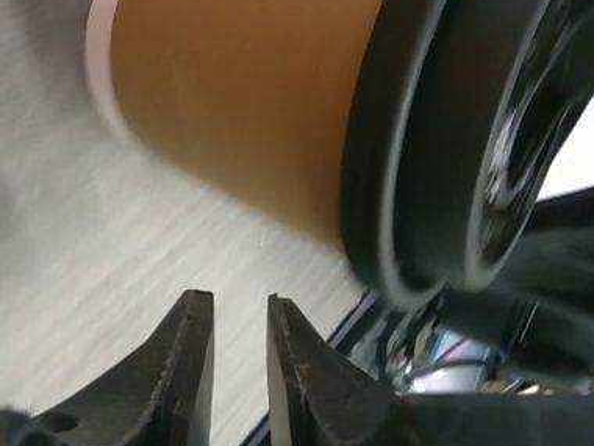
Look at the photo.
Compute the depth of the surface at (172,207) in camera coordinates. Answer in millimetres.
204 millimetres

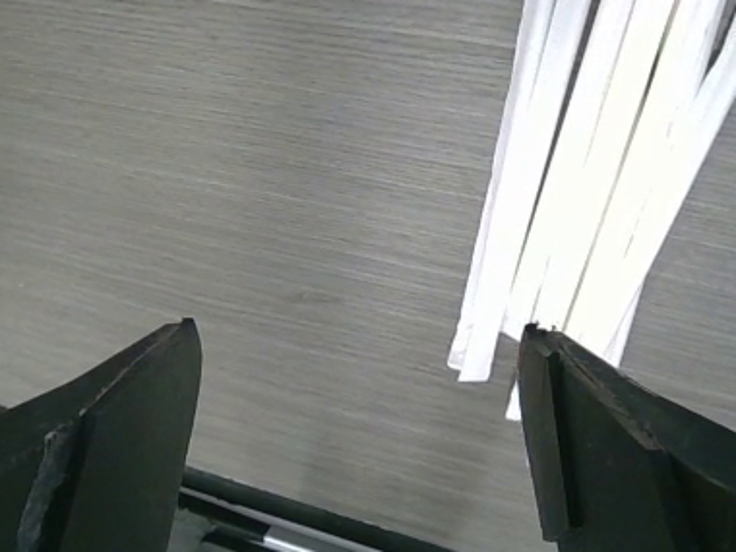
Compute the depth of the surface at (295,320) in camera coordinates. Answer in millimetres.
385 millimetres

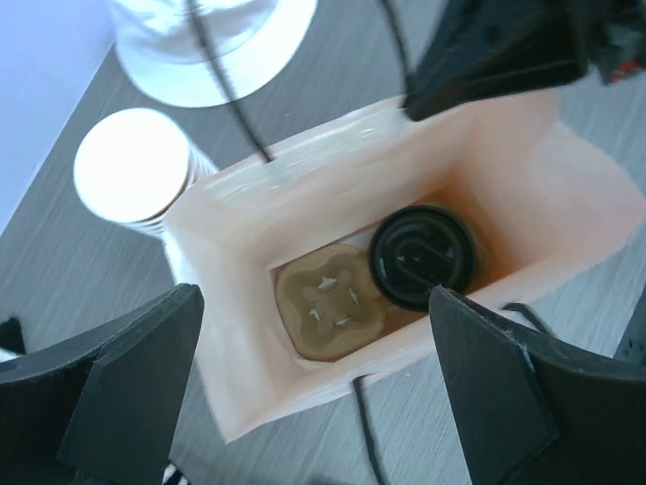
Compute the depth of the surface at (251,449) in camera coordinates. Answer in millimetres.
433 millimetres

